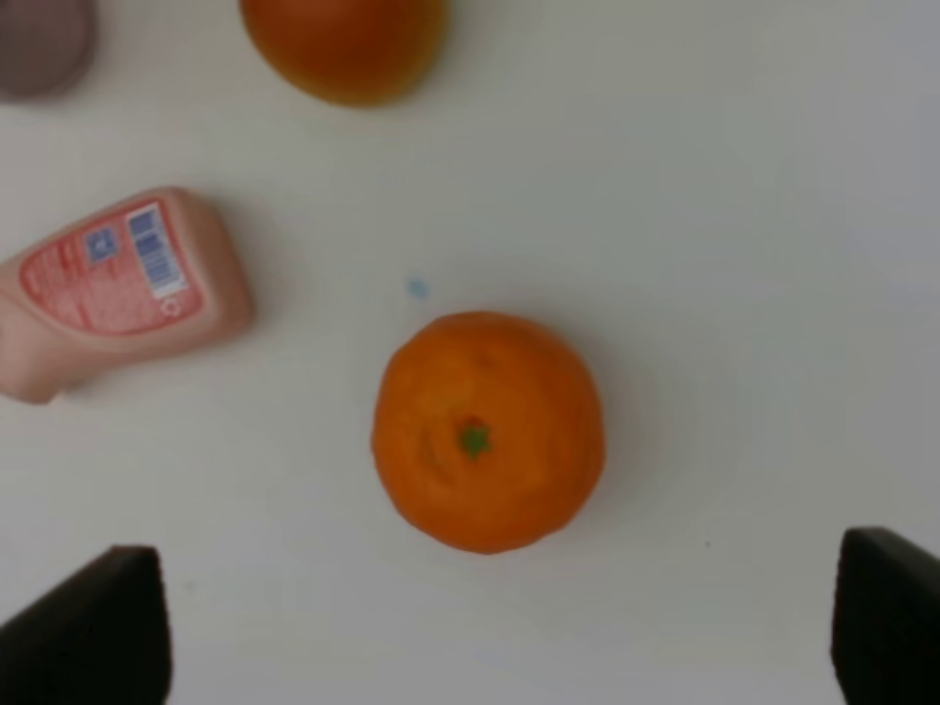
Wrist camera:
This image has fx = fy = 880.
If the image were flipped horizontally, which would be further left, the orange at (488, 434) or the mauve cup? the orange
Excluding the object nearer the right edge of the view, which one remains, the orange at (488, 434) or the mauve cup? the mauve cup
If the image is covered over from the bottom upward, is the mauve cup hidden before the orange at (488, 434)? no
